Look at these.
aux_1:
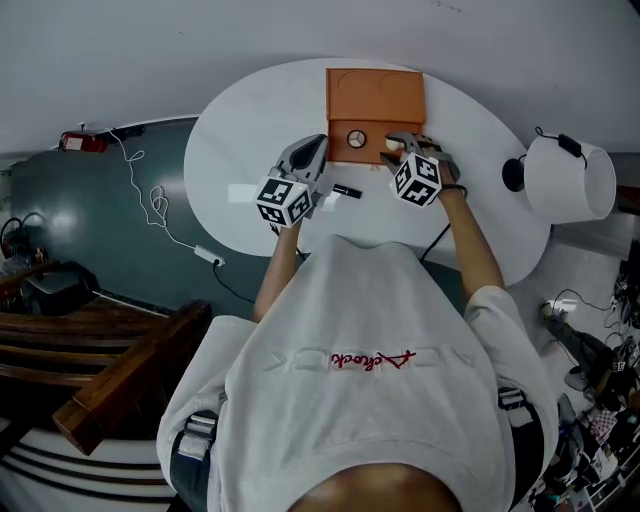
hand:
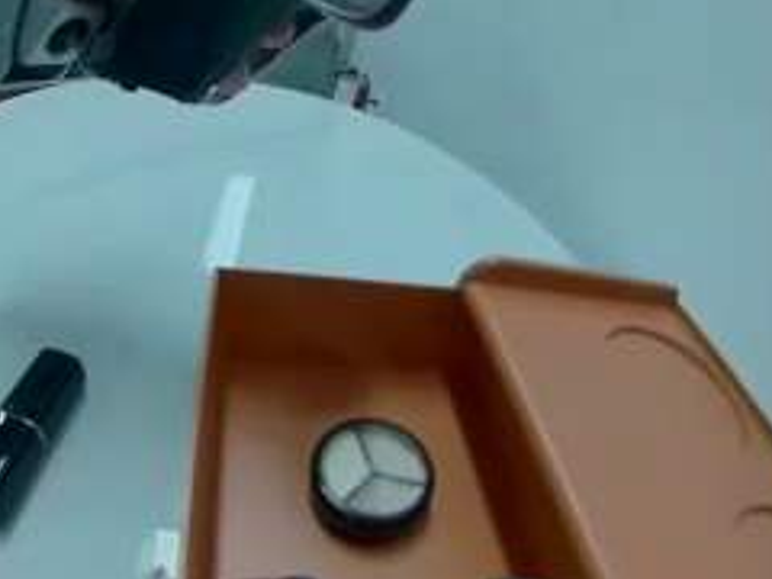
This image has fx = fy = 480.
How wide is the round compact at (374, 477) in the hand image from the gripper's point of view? 1.8in wide.
